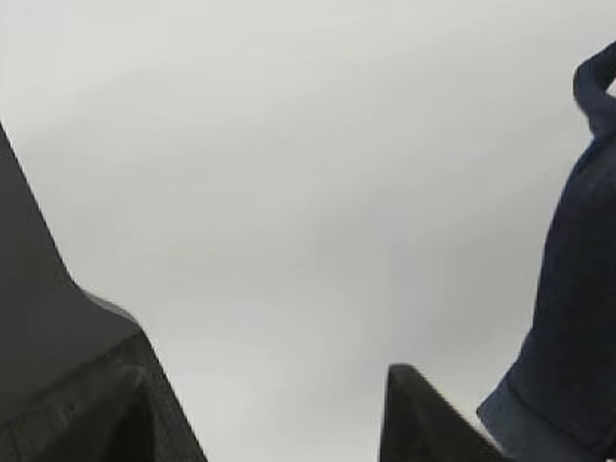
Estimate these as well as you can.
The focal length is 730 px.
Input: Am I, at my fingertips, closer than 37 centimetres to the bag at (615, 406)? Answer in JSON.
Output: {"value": true}
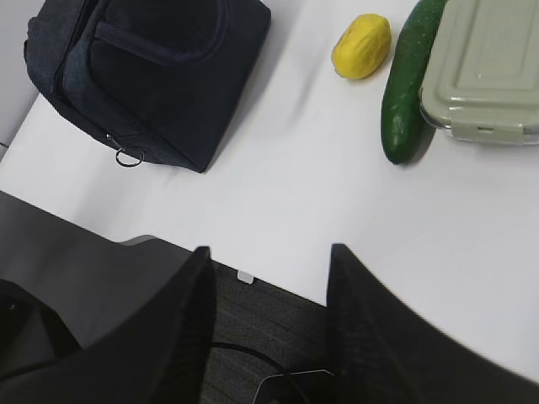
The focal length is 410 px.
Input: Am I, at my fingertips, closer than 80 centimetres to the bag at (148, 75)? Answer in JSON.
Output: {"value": true}
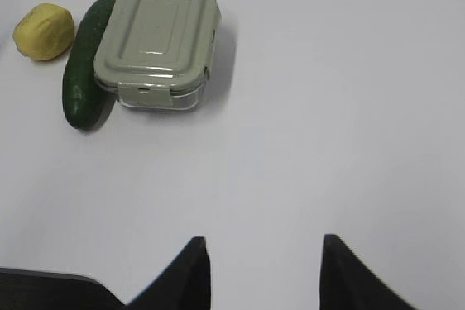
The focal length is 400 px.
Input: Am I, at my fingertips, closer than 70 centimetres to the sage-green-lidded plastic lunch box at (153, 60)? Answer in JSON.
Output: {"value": true}
